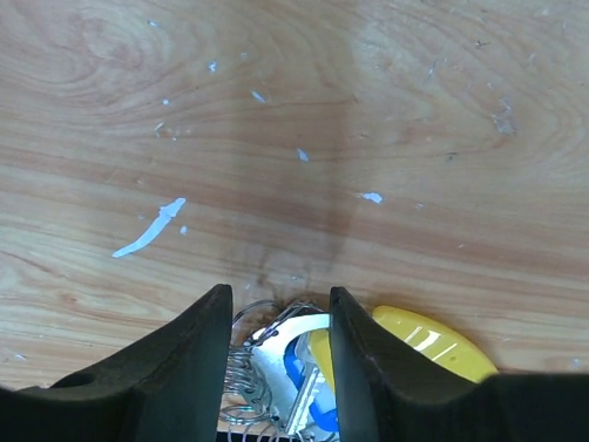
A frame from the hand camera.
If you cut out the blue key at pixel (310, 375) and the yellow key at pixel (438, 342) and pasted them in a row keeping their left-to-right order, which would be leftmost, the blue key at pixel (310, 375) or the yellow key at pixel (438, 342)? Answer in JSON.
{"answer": "the blue key"}
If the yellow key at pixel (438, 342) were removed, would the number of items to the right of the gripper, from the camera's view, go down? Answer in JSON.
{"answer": "yes"}
